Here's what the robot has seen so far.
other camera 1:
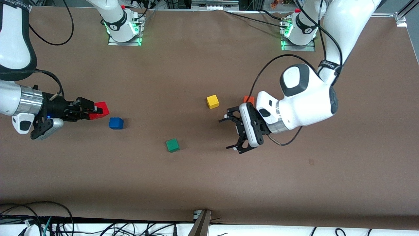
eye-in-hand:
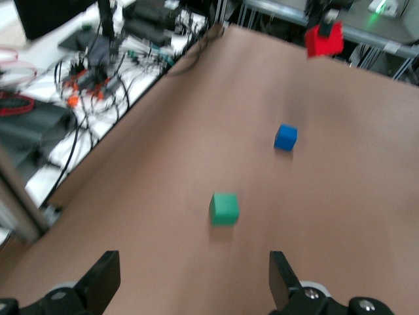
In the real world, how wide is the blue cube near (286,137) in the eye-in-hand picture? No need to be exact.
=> The real width of the blue cube near (286,137) in the eye-in-hand picture is roughly 6 cm.
